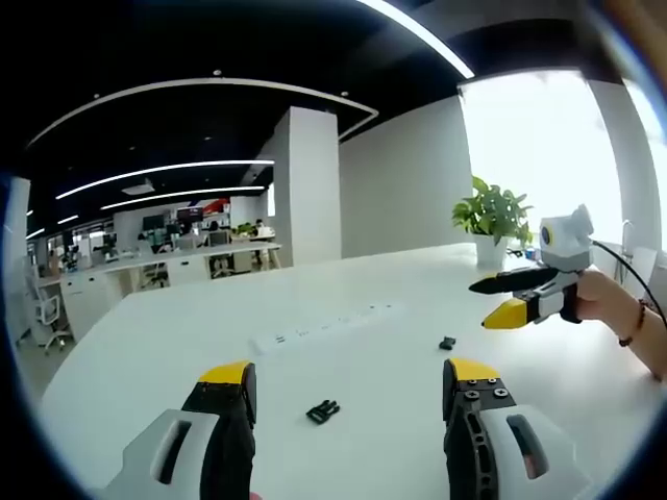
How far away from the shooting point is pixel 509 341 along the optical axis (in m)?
0.24

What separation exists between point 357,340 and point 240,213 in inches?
193.10

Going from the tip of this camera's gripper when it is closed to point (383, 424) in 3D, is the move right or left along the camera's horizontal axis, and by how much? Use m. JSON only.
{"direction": "right", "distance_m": 0.037}

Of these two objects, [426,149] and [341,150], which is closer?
[426,149]

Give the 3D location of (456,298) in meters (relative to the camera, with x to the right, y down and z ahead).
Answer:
(0.257, 0.085, 0.445)

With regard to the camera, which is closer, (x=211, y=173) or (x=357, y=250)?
(x=357, y=250)

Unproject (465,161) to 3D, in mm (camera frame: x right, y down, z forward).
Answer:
(1285, -1039, 1889)

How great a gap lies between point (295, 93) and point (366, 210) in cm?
193.8

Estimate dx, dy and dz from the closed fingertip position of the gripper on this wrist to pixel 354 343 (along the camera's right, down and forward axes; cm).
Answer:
(1.9, 6.6, 17.2)

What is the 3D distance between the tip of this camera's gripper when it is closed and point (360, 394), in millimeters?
110

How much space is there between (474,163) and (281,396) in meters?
2.49

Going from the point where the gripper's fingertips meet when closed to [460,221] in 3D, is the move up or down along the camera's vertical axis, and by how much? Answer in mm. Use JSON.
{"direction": "up", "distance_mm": 212}

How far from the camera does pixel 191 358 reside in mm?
227

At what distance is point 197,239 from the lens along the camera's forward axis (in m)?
2.48

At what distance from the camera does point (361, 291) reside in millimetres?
535

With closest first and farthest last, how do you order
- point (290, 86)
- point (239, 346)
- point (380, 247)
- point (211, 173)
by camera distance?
point (239, 346)
point (290, 86)
point (380, 247)
point (211, 173)

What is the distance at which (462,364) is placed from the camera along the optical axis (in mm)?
93

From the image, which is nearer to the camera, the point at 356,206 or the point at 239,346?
the point at 239,346

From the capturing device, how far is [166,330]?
11.34 inches

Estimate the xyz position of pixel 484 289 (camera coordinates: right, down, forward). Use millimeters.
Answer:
(204, 41, 271)

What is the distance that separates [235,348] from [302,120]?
2.68 m

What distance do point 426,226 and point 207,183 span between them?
15.259ft

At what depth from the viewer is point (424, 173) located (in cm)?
231.8

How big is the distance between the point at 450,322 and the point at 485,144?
7.505 ft

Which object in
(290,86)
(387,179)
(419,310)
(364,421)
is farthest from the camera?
(387,179)

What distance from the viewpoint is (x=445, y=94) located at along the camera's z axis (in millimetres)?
1824

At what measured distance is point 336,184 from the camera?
2464 millimetres
